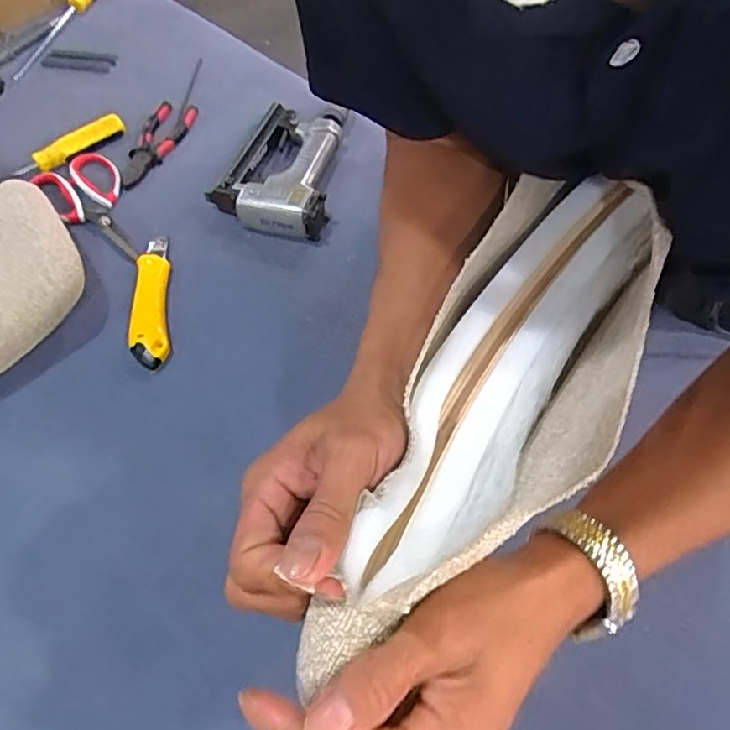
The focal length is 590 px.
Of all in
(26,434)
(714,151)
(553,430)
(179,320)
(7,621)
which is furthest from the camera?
(179,320)

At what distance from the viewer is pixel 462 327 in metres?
0.326

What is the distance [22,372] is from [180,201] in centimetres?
25.6

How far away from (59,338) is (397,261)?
38.2 centimetres

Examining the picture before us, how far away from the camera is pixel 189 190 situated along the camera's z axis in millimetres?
686

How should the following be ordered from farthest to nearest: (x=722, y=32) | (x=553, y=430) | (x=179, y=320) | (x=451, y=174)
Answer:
(x=179, y=320)
(x=451, y=174)
(x=553, y=430)
(x=722, y=32)

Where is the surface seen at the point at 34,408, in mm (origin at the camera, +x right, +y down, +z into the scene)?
(-302, 39, 540)

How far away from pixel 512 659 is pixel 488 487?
0.070m

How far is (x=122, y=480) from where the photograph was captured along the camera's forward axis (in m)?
0.507

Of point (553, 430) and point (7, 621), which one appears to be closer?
point (553, 430)

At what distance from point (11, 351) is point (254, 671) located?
1.157ft

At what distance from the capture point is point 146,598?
448 millimetres

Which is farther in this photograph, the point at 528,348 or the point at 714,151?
the point at 528,348

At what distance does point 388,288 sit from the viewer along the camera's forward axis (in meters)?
0.355

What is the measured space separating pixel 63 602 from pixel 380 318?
336 millimetres

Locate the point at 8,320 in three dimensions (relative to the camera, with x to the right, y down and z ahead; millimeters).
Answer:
(-316, -40, 524)

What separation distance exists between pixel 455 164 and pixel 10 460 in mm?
445

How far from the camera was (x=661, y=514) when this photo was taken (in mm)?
272

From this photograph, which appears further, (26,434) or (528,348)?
(26,434)

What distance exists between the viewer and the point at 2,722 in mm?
411

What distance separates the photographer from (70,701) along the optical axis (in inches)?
16.31

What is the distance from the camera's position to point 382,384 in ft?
1.014

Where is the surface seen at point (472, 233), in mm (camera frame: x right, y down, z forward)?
(68, -83, 374)
